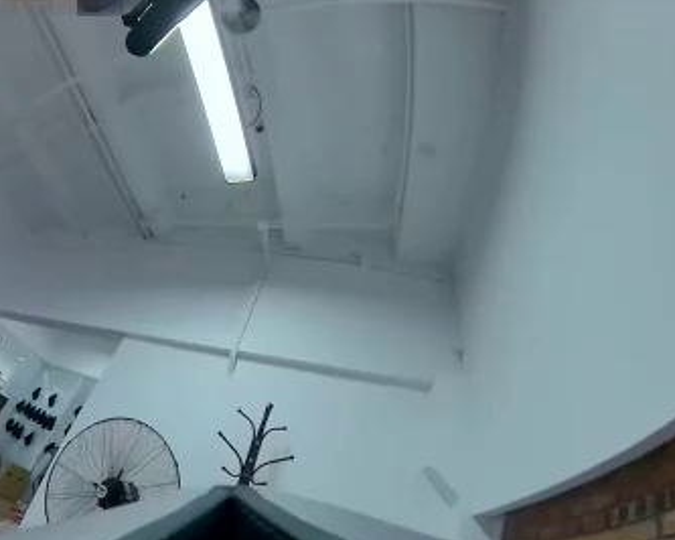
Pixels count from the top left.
Input: Depth to the fan at (112, 474), please. Round it. Use a full sentence.
Output: The camera sees the fan at (112, 474) at a depth of 1.0 m.
Input: depth from camera for the point at (17, 238)
Round it. Use a full sentence.
Output: The point at (17, 238) lies at roughly 3.1 m from the camera.
Input: Report the depth value at the point at (244, 78). Round it. Use a full sentence.
Output: In camera coordinates, the point at (244, 78) has a depth of 1.9 m.
Input: How far into the scene is the point at (349, 303), counting from the camera? Round it. Use a full sentence.
Output: Looking through the camera, the point at (349, 303) is about 2.2 m away.
Input: Say whether the point at (205, 262) sits closer to the lens than the point at (211, 59) does. True or false?
Output: false
Input: What's the range from the camera to the point at (303, 167)? Round it. Use a full sentence.
Output: From where the picture was taken, the point at (303, 167) is about 2.2 m away.
Input: At what distance from the camera does the point at (11, 498) appear? Round it. Use a full sentence.
Output: The depth of the point at (11, 498) is 1.8 m.
Input: need distance the point at (211, 59) to the fan at (112, 474)
Round it. Use a full sentence.
Output: A string stretched from the point at (211, 59) to the fan at (112, 474) would measure 2.2 m.
